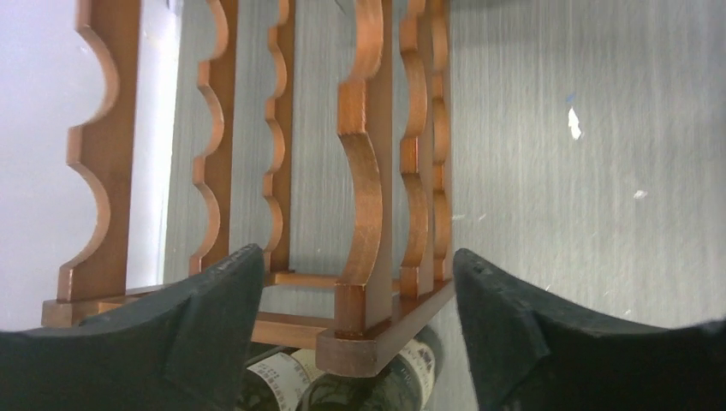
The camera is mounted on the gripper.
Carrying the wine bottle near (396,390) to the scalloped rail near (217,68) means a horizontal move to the left in the frame.
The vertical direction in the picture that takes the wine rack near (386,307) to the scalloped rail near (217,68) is up.
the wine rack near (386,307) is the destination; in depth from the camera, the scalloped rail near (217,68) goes closer
